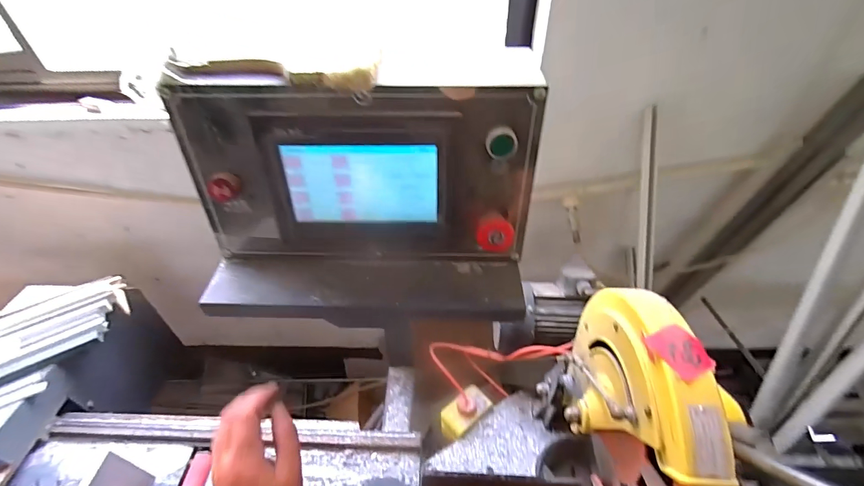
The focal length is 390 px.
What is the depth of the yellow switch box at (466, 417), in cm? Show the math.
Endpoints: (442, 433), (483, 392)
Actual size ≈ 11.8 cm
Size in pixels = sqrt((483 - 442)^2 + (433 - 392)^2) = 58 px
Depth = focal length * actual size / size in pixels = 390 * 11.8 / 58 = 79.3 cm
